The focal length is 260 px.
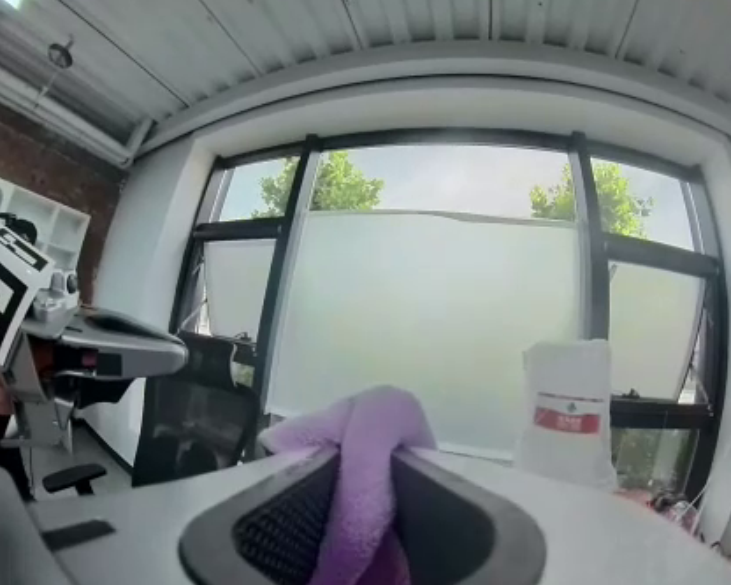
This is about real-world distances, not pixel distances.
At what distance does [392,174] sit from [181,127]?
69.56 inches

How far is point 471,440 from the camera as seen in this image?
1138 millimetres

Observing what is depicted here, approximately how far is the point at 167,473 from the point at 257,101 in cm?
211.6

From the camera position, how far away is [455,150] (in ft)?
4.974

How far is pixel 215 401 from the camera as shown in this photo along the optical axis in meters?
0.830

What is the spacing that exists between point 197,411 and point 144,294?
1.250 m

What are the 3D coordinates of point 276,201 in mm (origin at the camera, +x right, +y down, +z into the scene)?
(-628, -658, 1806)

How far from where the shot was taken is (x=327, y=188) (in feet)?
5.602

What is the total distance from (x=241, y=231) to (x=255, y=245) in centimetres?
13.8

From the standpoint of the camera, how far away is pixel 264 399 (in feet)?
4.640

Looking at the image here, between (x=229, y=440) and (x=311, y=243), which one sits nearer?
(x=229, y=440)

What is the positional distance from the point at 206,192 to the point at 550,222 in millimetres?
2408

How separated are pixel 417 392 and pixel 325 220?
1150mm

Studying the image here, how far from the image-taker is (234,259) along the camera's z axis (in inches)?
72.64

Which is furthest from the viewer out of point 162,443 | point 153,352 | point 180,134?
point 180,134

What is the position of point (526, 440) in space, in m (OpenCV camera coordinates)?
(0.509, 0.455, 0.680)

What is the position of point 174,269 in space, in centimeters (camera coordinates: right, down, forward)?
(-143.5, -19.6, 175.4)

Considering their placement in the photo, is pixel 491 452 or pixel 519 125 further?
pixel 519 125

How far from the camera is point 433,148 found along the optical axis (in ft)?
5.128

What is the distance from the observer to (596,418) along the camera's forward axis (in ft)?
1.809

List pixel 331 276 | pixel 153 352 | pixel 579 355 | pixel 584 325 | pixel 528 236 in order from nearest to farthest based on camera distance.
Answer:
pixel 153 352 < pixel 579 355 < pixel 584 325 < pixel 528 236 < pixel 331 276

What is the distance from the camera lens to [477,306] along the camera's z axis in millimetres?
1274

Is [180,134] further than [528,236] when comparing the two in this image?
Yes
